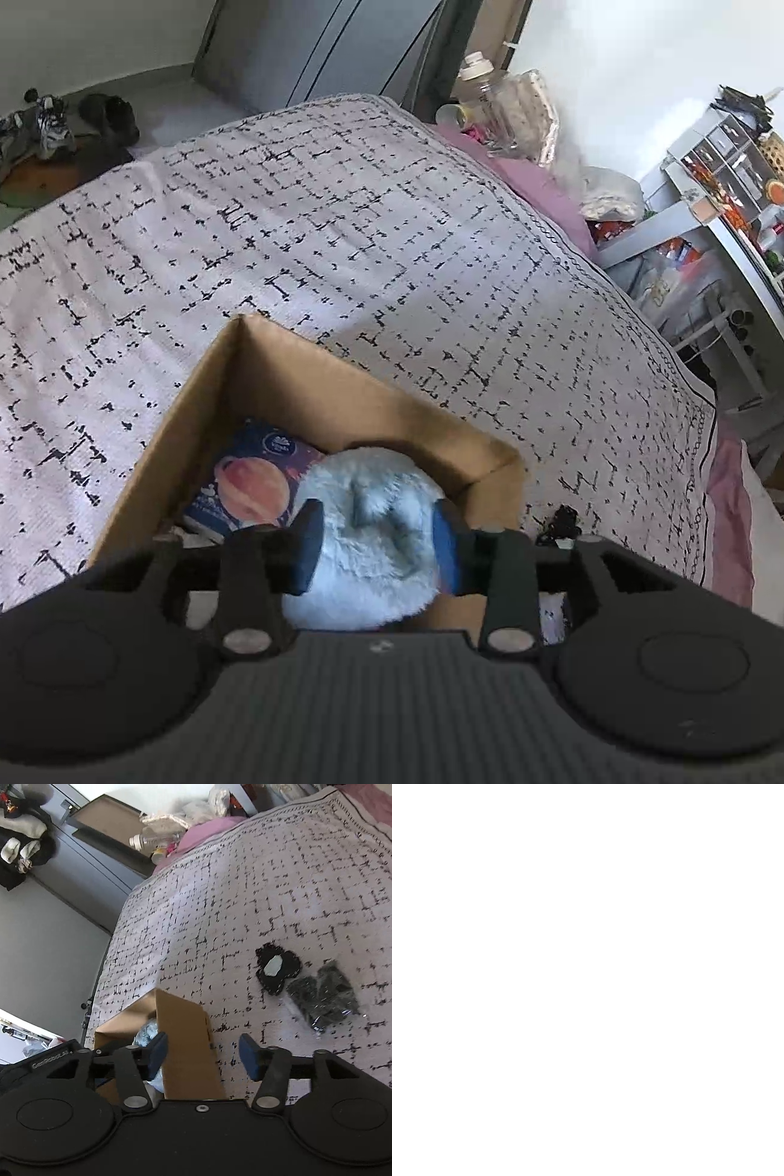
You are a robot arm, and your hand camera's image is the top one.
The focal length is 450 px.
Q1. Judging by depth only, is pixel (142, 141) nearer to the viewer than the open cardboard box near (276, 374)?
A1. nope

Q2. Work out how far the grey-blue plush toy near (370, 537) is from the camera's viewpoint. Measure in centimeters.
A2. about 18.3 cm

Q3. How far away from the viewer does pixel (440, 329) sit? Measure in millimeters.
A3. about 374 mm

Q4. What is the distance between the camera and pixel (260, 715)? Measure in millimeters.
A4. about 43 mm

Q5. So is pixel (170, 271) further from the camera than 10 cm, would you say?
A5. yep

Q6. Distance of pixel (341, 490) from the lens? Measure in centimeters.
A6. about 18.7 cm

